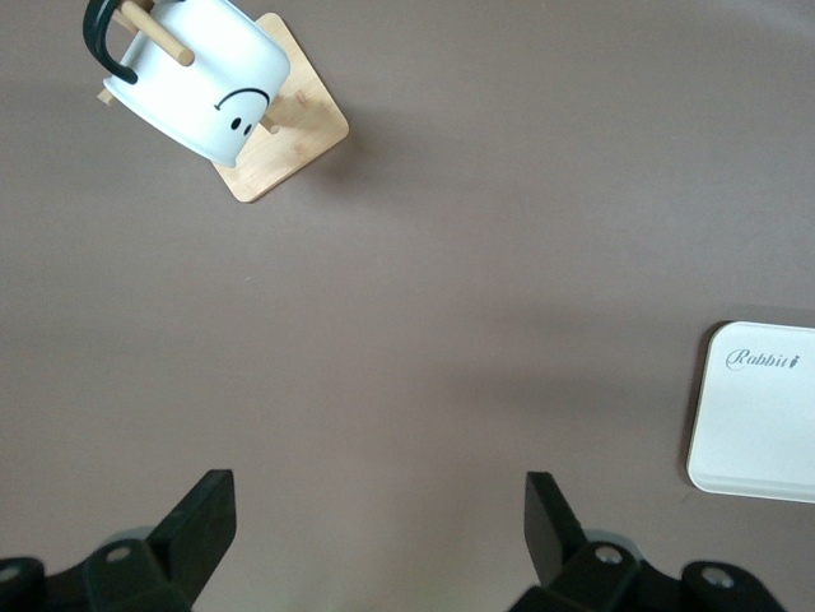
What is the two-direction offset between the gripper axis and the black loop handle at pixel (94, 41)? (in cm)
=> Left 17.1 centimetres; up 20.5 centimetres
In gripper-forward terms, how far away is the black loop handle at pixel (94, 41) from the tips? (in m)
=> 0.134 metres
